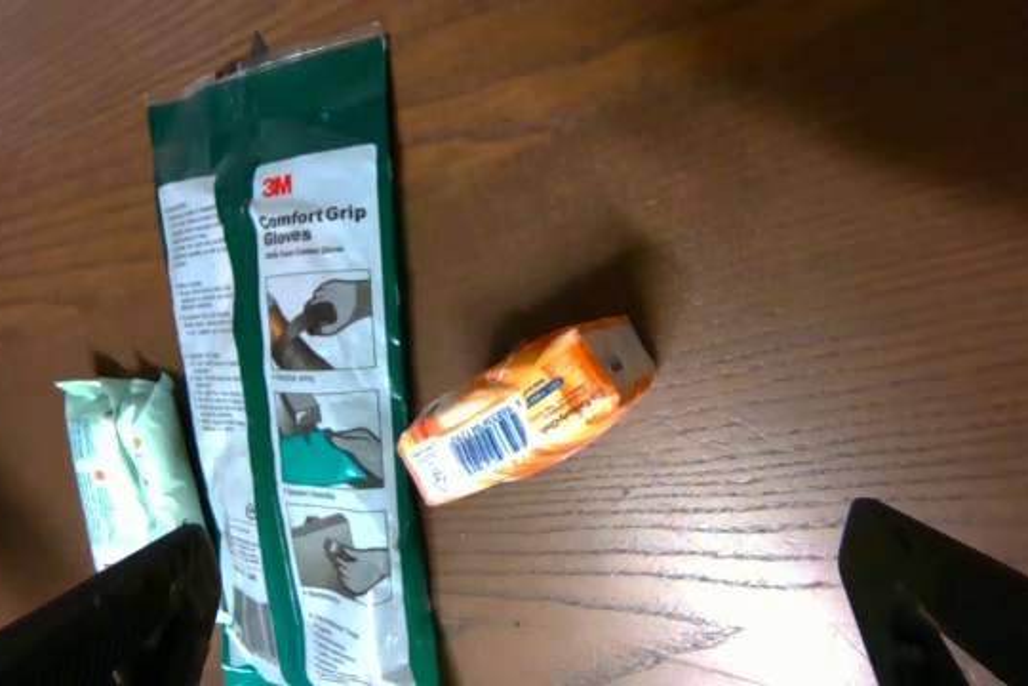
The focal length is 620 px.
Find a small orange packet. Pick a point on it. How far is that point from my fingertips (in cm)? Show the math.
Where the fingertips would meet: at (512, 567), depth ≈ 9.5 cm
Small orange packet: at (533, 408), depth ≈ 17.3 cm
Ahead = object depth − fingertip depth = 17.3 − 9.5 = 7.8 cm
Right of the fingertips ≈ 0.6 cm
Down from the fingertips ≈ -1.6 cm
Total distance = √(ahead² + right² + down²) = √(7.8² + 0.6² + (-1.6)²) = 8.0 cm
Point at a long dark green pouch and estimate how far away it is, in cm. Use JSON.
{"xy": [273, 134], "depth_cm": 25.2}
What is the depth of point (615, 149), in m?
0.21
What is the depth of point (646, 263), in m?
0.21
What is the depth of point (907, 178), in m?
0.17
